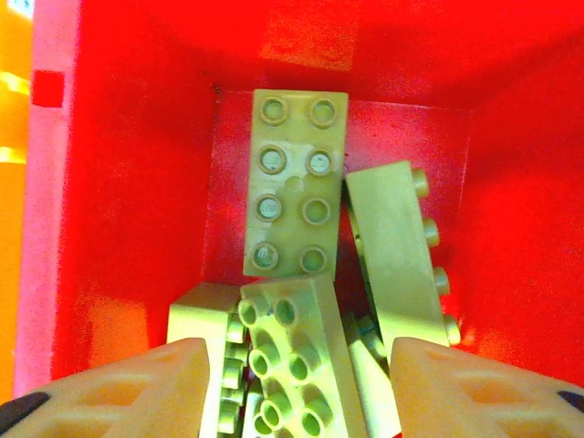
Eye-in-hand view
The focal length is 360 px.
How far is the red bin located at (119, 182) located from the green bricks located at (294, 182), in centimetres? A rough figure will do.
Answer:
about 5 centimetres
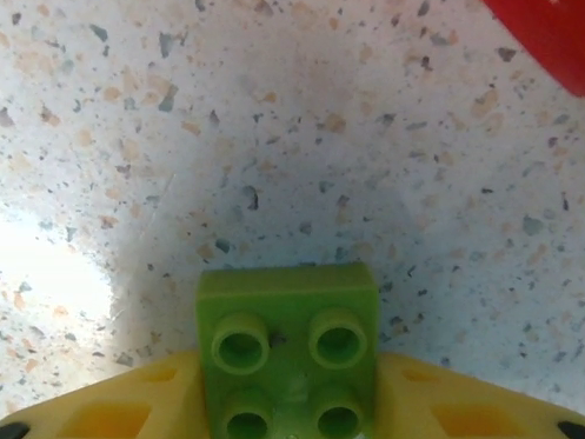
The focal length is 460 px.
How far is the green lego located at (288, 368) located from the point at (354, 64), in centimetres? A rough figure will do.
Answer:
about 5 centimetres
